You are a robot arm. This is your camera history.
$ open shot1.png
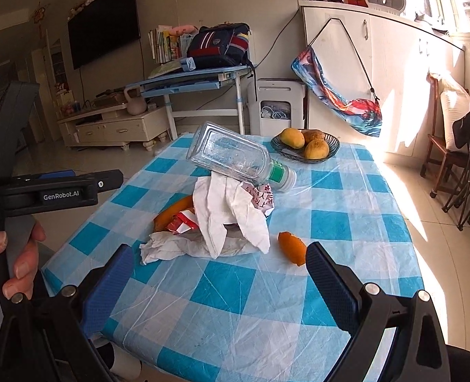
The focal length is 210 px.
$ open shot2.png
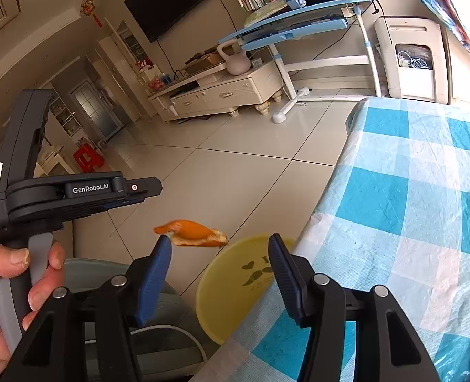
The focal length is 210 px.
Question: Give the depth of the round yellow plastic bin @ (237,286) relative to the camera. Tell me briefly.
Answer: Close to 44.7cm.

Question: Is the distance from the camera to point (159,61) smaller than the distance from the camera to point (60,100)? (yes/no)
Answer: Yes.

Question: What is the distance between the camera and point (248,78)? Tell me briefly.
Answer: Estimated at 117.6cm.

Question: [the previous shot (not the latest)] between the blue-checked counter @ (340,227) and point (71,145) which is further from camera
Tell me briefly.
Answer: point (71,145)

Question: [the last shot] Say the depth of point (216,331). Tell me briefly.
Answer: I'd say 29.4cm.

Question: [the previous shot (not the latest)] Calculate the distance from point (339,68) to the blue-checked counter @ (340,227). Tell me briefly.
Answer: Roughly 113.2cm.

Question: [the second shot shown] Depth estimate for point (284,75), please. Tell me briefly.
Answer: Point (284,75) sits about 118.3cm away.

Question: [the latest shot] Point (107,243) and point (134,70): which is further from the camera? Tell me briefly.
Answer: Point (134,70), by depth.

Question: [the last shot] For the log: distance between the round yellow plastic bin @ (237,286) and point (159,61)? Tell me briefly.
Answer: Estimated: 267.5cm.

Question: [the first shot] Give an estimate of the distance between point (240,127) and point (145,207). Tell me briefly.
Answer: Around 120.8cm, point to point.

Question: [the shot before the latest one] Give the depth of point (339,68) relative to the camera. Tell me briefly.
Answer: Around 95.9cm.

